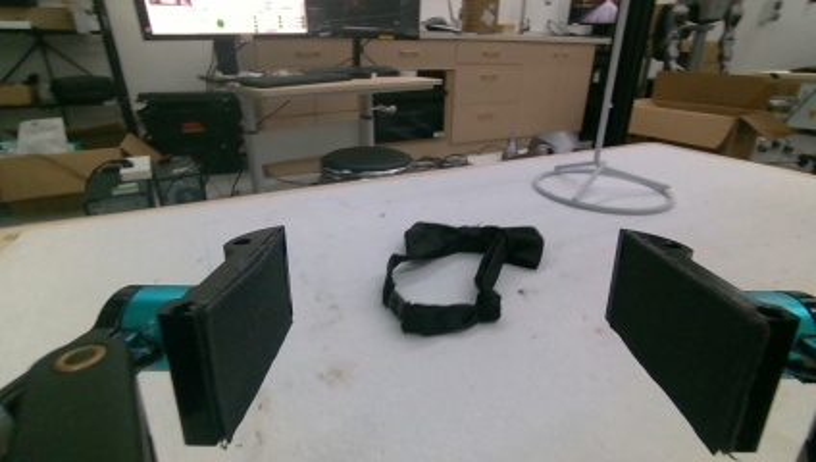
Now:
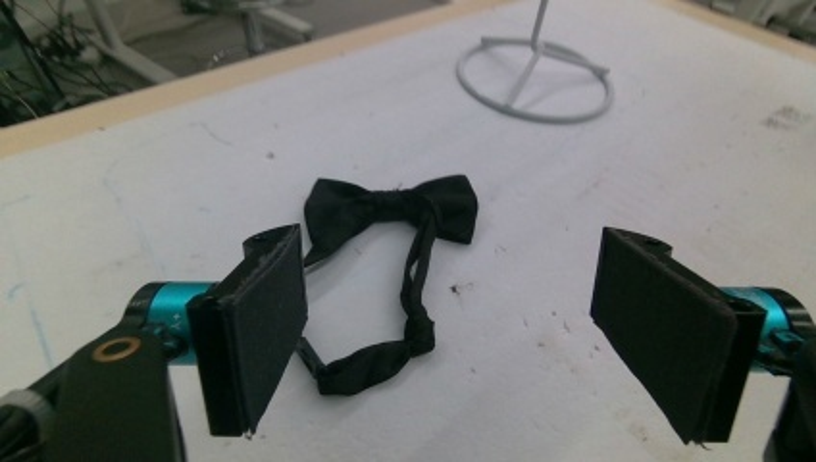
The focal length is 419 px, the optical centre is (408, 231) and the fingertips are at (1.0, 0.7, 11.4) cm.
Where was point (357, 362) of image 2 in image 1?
[433, 310]
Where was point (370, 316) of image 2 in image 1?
[448, 295]
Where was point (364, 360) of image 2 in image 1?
[439, 310]
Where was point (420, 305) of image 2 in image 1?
[490, 287]
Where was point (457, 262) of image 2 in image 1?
[524, 278]
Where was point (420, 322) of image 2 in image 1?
[489, 293]
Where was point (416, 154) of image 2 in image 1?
[496, 222]
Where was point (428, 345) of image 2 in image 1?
[495, 312]
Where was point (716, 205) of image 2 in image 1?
[785, 269]
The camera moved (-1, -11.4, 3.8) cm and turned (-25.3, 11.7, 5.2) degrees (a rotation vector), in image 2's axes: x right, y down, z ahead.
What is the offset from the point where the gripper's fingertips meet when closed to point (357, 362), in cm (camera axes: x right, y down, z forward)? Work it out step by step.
In image 1: (433, 310)
Lens distortion: small
Corrected for the turn = (433, 310) rotated by (25.3, -11.7, -5.2) degrees = (344, 123)
Parallax in y = 123 - 362 = -239 px
Pixels from centre = 123 - 231 = -108 px
Depth = (focal length · move down - pixels from centre · move ahead) / parallax = (419 · (-11.4) - (-108) · 3.8) / (-239) = (-4776.6 - (-410.4)) / (-239) = -4366.2 / (-239) = 18.3 cm
Right of the camera = (x - centre x) · depth / focal length = (357 - 408) · 18.3 / 419 = -2.2 cm
Down from the camera = (y - centre y) · depth / focal length = (362 - 231) · 18.3 / 419 = 5.7 cm
From the fingertips = (right, down, depth) - fingertips = (-2.2, 5.7, 18.3) - (1.0, 0.7, 11.4) = (-3.2, 5.0, 6.9) cm
Between the fingers? no
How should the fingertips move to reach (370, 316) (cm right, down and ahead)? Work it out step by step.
In image 1: (448, 295)
Lens distortion: small
Corrected for the turn = (448, 295) rotated by (25.3, -11.7, -5.2) degrees = (358, 105)
Parallax in y = 105 - 316 = -211 px
Pixels from centre = 105 - 231 = -126 px
Depth = (focal length · move down - pixels from centre · move ahead) / parallax = (419 · (-11.4) - (-126) · 3.8) / (-211) = (-4776.6 - (-478.8)) / (-211) = -4297.8 / (-211) = 20.4 cm
Right of the camera = (x - centre x) · depth / focal length = (370 - 408) · 20.4 / 419 = -1.9 cm
Down from the camera = (y - centre y) · depth / focal length = (316 - 231) · 20.4 / 419 = 4.1 cm
From the fingertips = (right, down, depth) - fingertips = (-1.9, 4.1, 20.4) - (1.0, 0.7, 11.4) = (-2.9, 3.4, 9.0) cm
Between the fingers? no
